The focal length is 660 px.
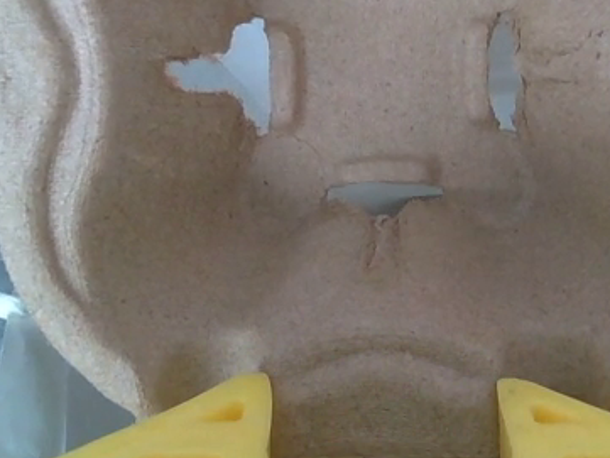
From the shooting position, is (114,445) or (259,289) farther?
(259,289)

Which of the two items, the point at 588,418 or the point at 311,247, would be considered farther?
the point at 311,247

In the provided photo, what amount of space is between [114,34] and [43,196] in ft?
0.08

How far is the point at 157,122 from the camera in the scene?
100 mm

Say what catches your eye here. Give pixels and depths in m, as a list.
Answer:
- brown pulp cup carrier [386,102]: 0.117 m

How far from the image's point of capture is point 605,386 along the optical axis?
0.287ft

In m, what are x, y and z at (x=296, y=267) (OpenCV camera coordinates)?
(-0.001, 0.006, 0.110)

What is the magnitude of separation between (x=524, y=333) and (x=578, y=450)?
0.077 feet

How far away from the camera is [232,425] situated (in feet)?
0.26

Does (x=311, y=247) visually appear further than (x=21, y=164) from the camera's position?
Yes

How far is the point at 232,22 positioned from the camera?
0.363 ft

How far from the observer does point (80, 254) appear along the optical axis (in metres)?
0.09

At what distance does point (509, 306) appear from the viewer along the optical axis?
9.5 cm

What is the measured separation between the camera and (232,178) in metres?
0.12

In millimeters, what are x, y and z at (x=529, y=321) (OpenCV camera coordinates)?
(32, 13, 93)

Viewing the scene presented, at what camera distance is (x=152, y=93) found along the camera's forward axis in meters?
0.10

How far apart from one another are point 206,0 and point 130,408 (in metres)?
0.06
